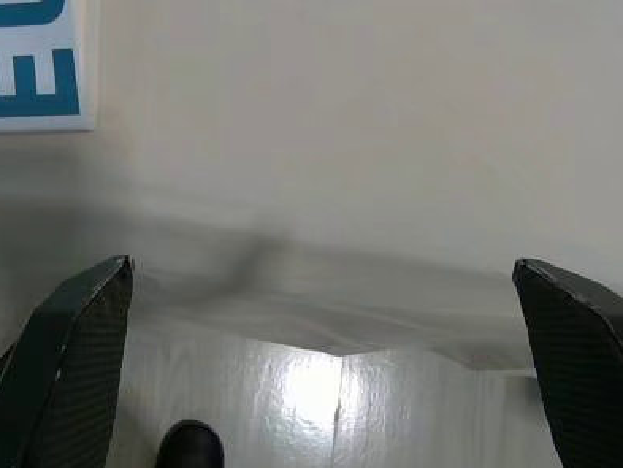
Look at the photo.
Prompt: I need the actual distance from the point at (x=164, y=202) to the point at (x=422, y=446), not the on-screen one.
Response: 58.2 cm

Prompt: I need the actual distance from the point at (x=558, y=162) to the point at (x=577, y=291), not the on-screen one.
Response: 19.0 cm

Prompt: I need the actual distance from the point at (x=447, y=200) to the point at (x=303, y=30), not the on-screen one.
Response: 9.1 cm

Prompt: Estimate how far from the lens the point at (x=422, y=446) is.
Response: 74.3 cm

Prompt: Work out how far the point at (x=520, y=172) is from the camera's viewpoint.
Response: 26.8 cm

